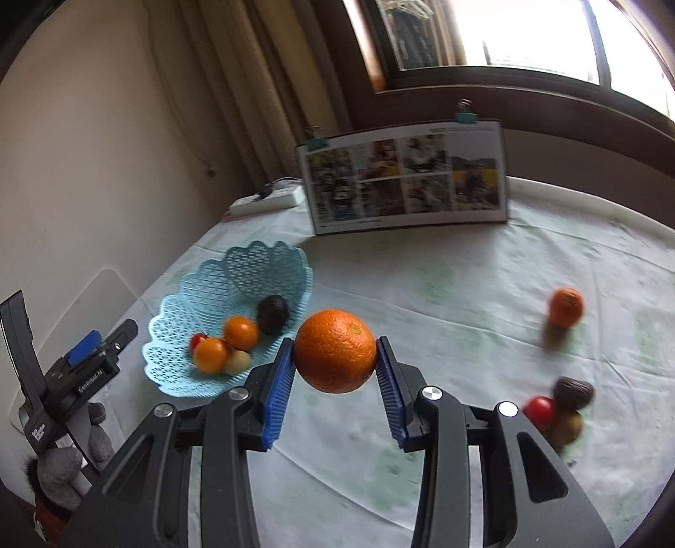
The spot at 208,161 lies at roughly 76.1 centimetres from the camera.
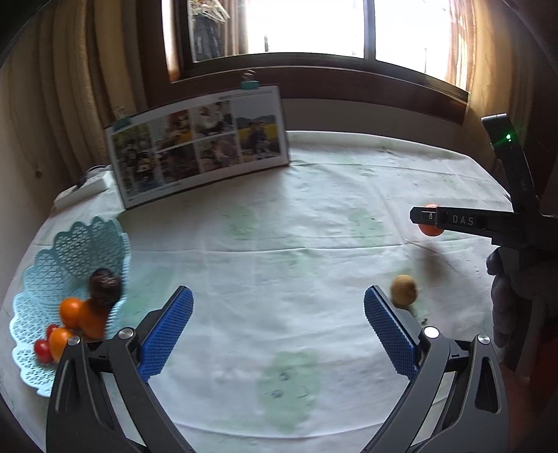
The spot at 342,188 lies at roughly 29.9 centimetres from the camera.
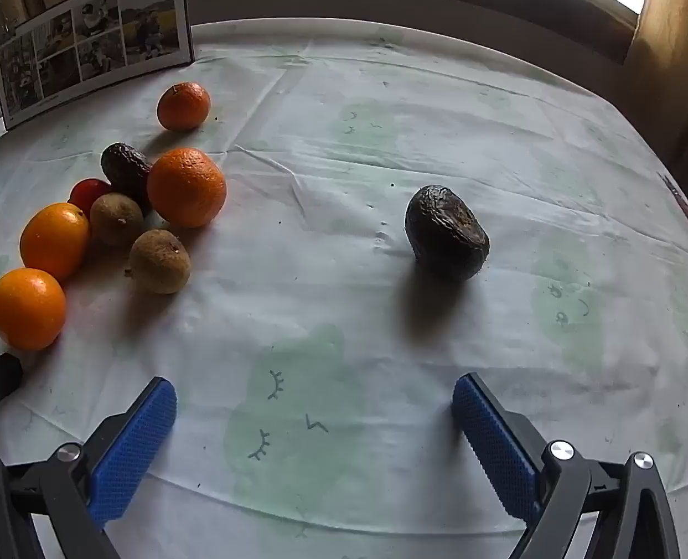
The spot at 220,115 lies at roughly 22.0 centimetres from the camera.
